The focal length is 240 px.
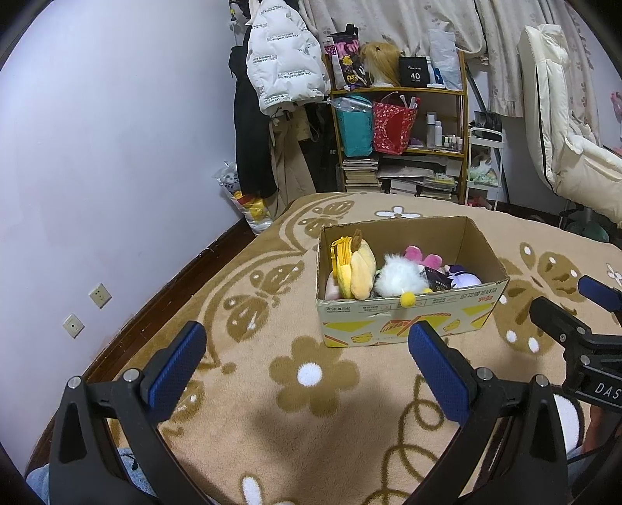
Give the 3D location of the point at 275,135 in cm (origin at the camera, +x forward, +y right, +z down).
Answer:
(109.4, -16.1, -59.1)

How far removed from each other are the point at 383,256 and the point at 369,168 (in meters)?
0.941

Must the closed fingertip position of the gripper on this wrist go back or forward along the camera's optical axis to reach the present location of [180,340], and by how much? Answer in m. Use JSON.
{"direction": "back", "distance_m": 0.048}

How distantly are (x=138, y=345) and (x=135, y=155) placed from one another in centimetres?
89.5

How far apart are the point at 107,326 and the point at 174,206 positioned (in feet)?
2.242

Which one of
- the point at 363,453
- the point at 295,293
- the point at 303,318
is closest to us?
the point at 363,453

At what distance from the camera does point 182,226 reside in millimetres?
1119

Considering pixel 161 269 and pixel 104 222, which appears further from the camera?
pixel 161 269

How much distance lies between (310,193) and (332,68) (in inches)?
27.56

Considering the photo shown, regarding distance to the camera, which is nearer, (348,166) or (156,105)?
(156,105)

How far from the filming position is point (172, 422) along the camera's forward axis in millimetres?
233

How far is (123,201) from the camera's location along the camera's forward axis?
2.651 feet

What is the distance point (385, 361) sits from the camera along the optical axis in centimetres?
28.6

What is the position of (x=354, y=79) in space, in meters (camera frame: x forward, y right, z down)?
(0.944, 0.231, -0.860)

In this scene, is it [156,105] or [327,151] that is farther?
[327,151]

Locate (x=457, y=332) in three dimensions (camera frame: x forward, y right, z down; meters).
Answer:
(0.284, 0.216, 0.115)

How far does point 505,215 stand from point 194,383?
0.813m

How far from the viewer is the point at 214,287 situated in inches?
18.67

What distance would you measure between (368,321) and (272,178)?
1095 millimetres

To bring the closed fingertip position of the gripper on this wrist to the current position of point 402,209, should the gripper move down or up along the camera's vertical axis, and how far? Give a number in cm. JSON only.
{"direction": "up", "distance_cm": 15.1}

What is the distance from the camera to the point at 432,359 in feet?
0.264

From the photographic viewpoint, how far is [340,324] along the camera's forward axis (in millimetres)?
275

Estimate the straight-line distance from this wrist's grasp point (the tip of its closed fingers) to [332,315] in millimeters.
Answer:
138

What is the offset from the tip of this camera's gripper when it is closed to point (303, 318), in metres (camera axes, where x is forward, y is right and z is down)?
(0.236, -0.006, 0.067)

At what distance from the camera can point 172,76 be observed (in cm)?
81.0

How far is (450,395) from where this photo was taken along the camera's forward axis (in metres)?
0.062

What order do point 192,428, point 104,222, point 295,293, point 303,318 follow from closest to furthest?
point 192,428
point 303,318
point 295,293
point 104,222
